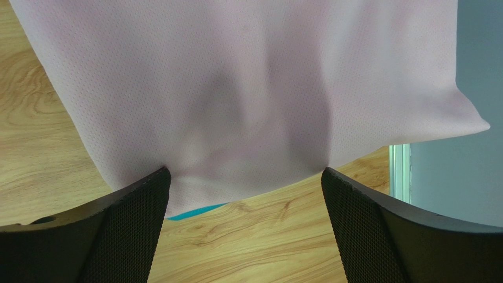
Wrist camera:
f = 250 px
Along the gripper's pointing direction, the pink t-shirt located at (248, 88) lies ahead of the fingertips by 4 cm.
